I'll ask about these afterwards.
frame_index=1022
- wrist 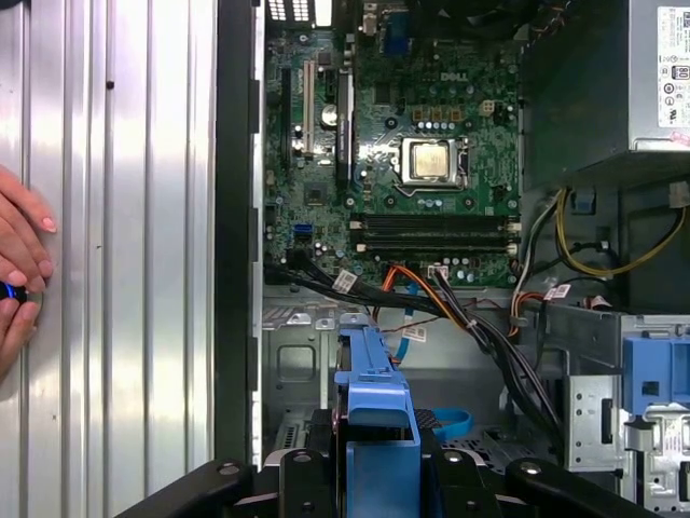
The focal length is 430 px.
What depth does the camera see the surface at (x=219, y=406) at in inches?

Estimated at 9.7 in.

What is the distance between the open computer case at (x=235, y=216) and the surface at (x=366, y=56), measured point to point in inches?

It's about 10.0 in.

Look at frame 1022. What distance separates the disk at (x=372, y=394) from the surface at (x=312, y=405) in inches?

Best guess: 12.3 in.

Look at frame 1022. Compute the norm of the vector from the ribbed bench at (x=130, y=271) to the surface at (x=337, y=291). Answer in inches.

8.6 in or so.

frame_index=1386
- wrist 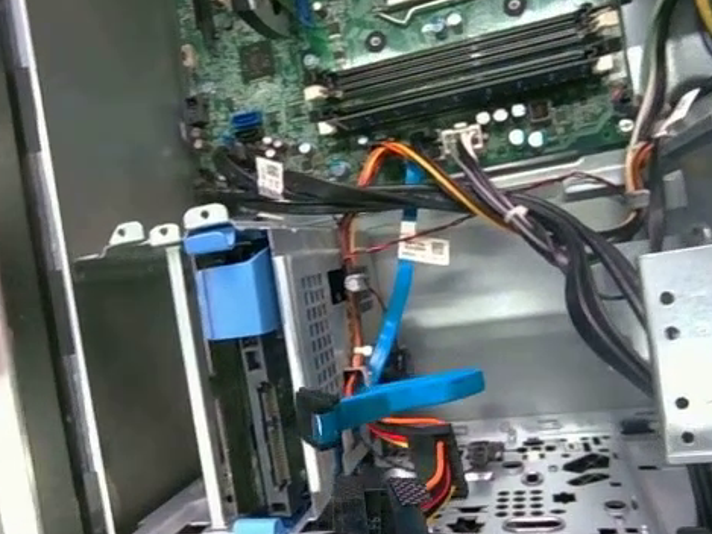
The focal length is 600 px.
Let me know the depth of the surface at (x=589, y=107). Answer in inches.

About 12.2 in.

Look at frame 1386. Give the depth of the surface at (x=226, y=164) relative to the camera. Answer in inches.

About 11.9 in.

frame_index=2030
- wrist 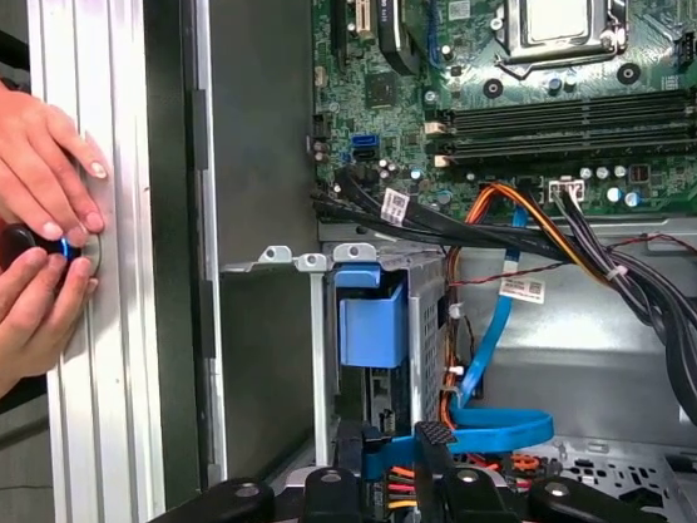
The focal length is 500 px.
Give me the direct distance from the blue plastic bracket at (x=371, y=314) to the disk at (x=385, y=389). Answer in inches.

I'd say 1.3 in.

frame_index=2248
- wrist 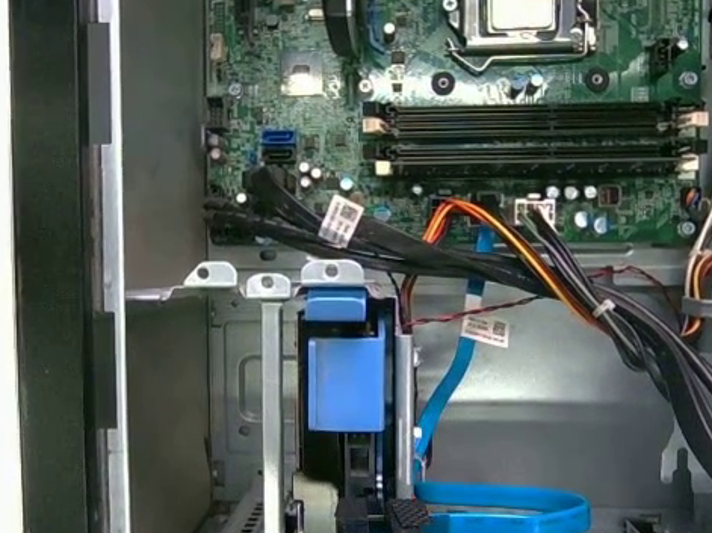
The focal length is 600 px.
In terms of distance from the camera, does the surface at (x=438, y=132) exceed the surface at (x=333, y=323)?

yep

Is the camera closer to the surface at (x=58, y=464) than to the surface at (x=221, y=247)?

yep

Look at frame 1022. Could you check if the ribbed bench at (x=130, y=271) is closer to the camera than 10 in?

nope

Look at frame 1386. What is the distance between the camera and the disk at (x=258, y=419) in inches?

The depth is 8.6 in.

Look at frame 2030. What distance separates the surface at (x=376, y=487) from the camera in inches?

Close to 7.5 in.

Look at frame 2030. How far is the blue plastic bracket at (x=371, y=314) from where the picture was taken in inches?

I'd say 7.6 in.

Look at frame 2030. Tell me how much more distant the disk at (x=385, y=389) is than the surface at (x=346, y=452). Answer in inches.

About 2.5 in further away.

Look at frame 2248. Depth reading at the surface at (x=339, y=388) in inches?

6.5 in.

